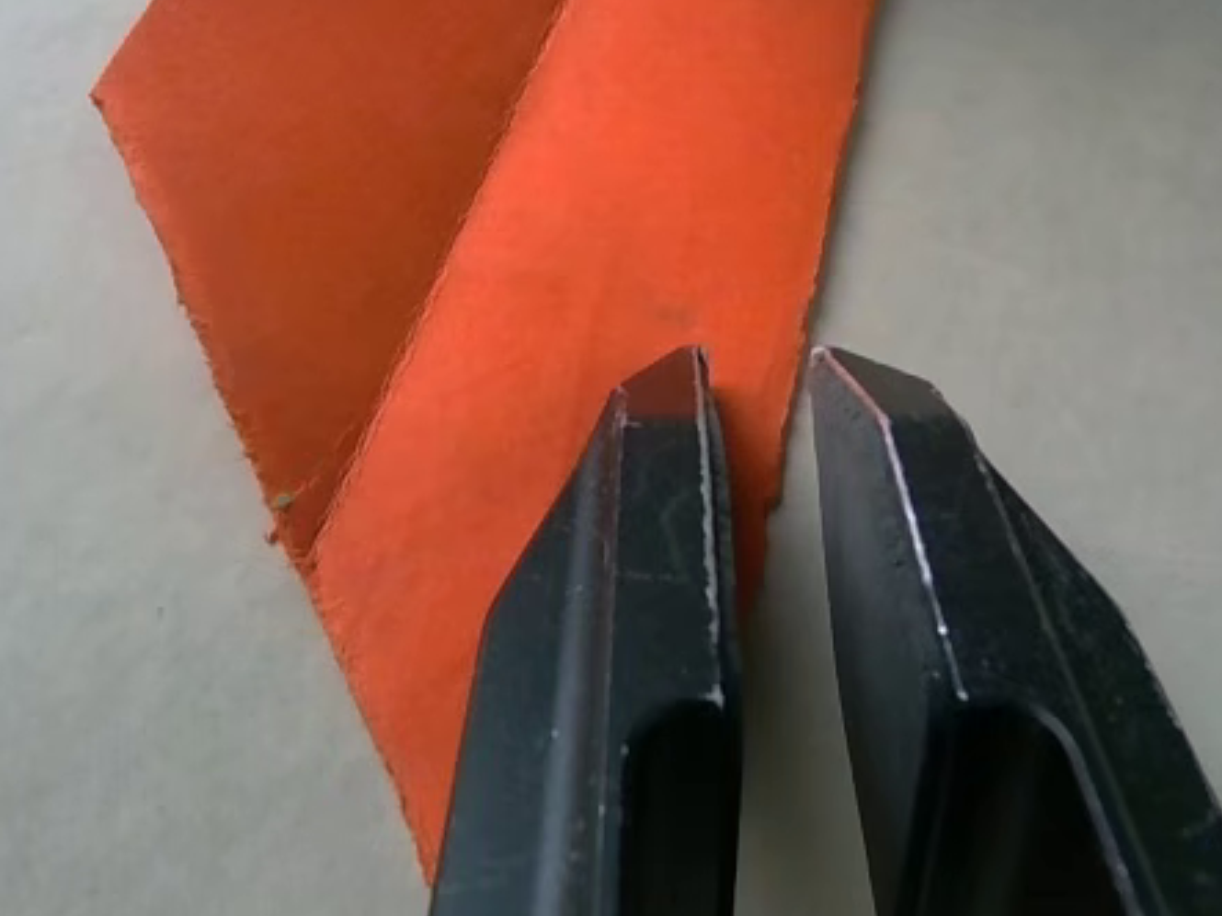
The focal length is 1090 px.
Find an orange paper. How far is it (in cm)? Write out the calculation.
Position in the image: (475, 106)
Opposite edges: (153, 217), (800, 346)
Size in pixels = sqrt((800 - 153)**2 + (346 - 217)**2) = 660 px
Actual size ~ 6.6 cm
Distance = focal length * actual size / size in pixels = 1090 * 6.6 / 660 = 10.9 cm
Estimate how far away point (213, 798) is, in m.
0.086
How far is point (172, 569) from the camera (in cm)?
9.5
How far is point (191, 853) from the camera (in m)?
0.084
